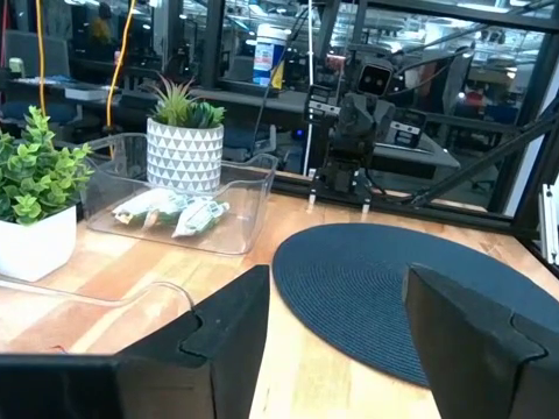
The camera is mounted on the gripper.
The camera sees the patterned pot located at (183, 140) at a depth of 64.2 cm.
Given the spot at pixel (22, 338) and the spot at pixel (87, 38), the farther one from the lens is the spot at pixel (87, 38).
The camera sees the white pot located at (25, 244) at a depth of 37.3 cm.
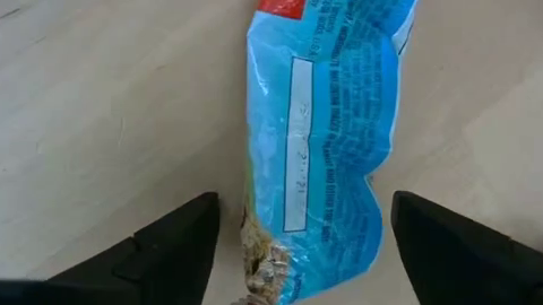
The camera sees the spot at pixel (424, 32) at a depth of 11.9 cm.
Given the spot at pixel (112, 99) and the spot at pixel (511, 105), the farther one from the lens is the spot at pixel (511, 105).
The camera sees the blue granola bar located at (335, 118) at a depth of 9.1 cm.
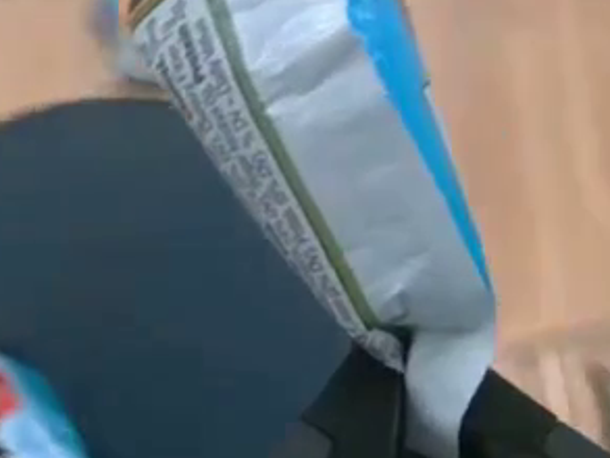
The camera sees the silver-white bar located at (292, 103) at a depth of 8.0 cm.
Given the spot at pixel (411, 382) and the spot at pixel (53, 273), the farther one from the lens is the spot at pixel (53, 273).
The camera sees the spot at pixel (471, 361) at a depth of 8.4 cm.
